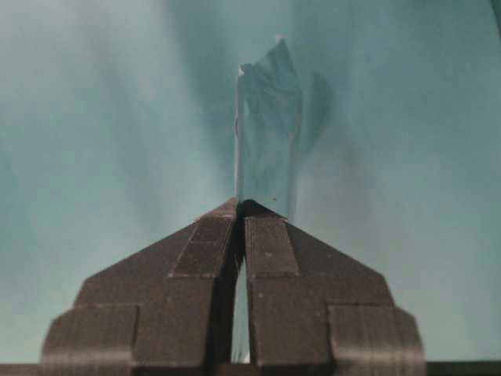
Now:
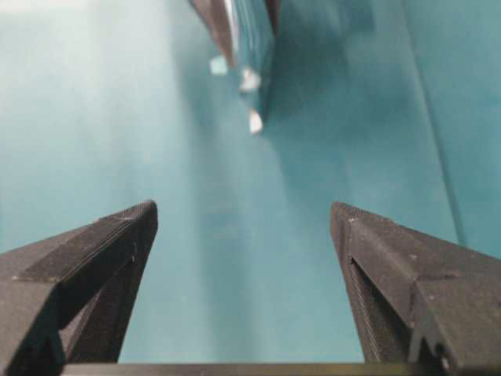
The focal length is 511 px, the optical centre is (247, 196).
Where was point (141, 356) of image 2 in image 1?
hidden
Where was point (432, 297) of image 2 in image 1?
on the gripper
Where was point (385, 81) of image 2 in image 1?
out of view
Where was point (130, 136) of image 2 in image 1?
[123, 68]
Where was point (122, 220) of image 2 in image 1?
on the gripper
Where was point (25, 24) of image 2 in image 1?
out of view
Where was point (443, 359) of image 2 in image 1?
on the gripper
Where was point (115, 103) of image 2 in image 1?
[97, 30]
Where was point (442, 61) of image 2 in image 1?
out of view
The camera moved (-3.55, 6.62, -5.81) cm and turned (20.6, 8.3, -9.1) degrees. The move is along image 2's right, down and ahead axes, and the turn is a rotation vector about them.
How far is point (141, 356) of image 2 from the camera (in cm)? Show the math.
Same point in image 1: hidden, so can't triangulate
Depth ≈ 36.1 cm
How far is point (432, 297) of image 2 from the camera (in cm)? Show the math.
Same point in image 1: it moves with the camera, so can't triangulate
Depth ≈ 8.4 cm
